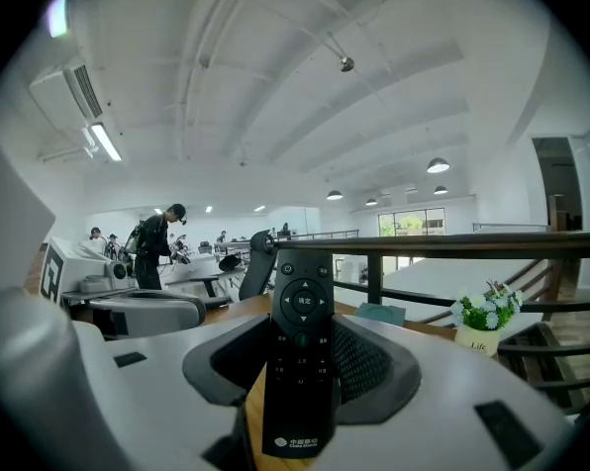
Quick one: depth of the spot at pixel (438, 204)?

4.04 meters

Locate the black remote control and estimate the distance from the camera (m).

(302, 355), 0.09 meters

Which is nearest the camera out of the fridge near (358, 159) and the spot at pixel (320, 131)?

not visible

